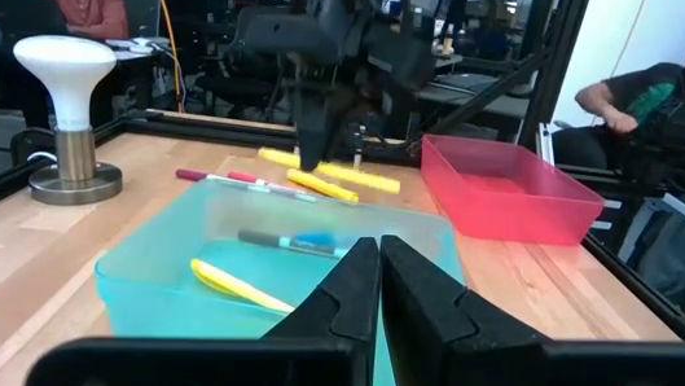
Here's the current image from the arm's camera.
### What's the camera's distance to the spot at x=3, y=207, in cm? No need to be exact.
Approx. 45 centimeters.

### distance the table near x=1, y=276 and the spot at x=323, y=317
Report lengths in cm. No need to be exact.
Approx. 41 centimeters.

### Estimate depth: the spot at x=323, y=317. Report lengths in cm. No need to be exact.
Approx. 6 centimeters.

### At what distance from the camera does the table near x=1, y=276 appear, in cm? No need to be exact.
Approx. 35 centimeters.

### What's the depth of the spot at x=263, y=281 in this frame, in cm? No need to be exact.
Approx. 40 centimeters.

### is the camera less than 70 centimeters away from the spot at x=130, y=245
Yes.

